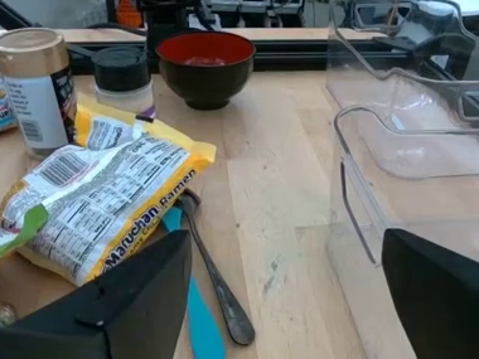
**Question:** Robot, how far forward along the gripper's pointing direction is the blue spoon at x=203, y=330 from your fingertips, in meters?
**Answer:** Looks like 0.107 meters.

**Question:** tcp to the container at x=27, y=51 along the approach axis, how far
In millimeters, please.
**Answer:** Looks like 249 millimeters.

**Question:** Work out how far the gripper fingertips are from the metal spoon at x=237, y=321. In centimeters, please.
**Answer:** 17.0 centimeters in a straight line.

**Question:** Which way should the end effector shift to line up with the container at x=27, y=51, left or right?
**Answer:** Should be left.

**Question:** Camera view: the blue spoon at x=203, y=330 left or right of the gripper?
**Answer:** Left!

